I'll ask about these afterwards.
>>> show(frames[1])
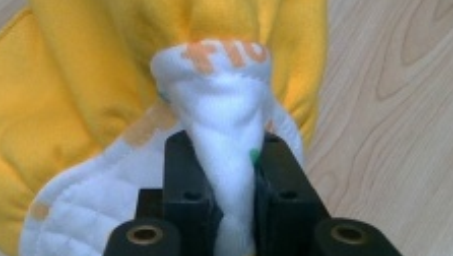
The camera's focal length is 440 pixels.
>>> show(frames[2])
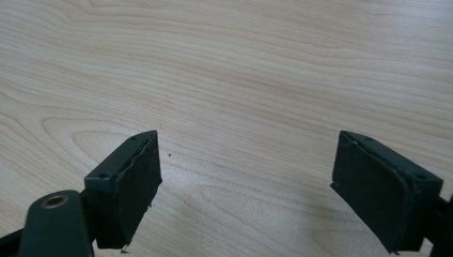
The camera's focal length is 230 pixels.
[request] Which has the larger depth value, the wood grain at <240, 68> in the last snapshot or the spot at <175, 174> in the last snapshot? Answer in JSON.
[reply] {"result": "wood grain at <240, 68> in the last snapshot"}
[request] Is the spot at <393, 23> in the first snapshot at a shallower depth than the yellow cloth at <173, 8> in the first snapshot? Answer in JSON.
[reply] {"result": false}
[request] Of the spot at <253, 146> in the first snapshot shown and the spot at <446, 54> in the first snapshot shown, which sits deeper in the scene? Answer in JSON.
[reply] {"result": "spot at <446, 54> in the first snapshot shown"}
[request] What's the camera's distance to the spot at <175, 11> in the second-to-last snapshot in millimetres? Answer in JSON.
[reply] {"result_mm": 89}
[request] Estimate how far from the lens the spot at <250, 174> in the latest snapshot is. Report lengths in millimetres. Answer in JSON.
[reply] {"result_mm": 123}
